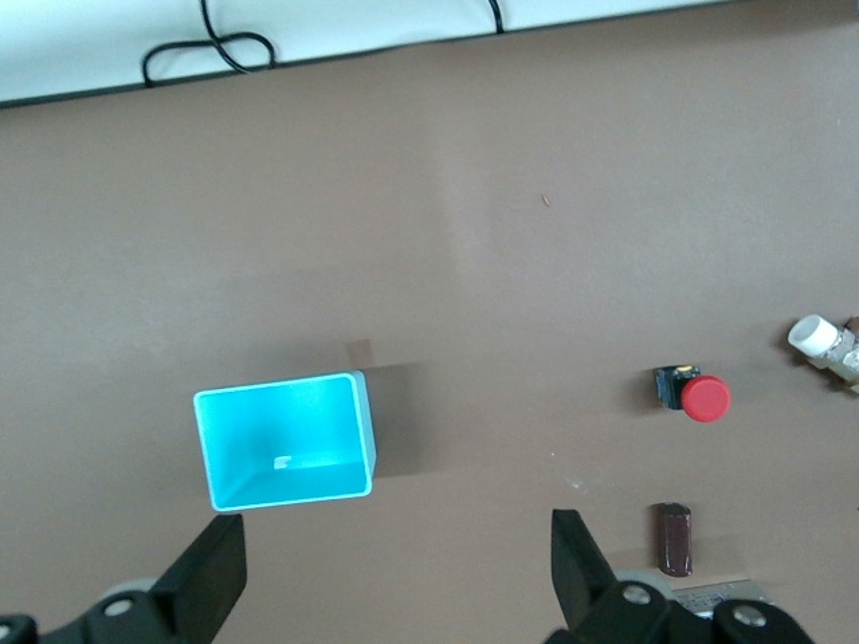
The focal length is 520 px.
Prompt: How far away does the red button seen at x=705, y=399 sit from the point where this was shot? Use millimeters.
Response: About 421 mm.

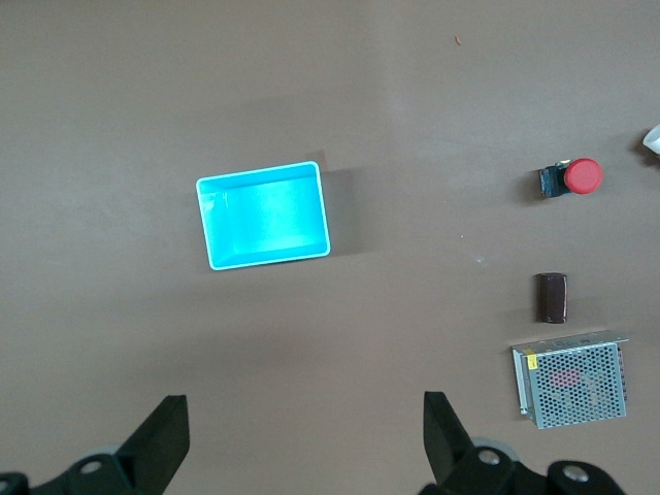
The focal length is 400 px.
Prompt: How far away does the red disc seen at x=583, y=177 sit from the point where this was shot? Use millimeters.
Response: About 428 mm.

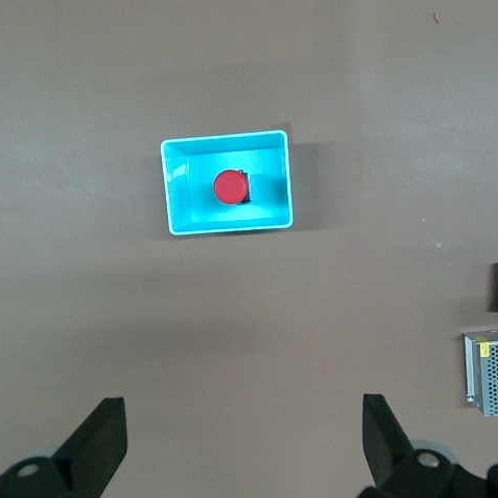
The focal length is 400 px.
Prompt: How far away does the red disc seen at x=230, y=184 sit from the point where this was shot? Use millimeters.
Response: About 442 mm.

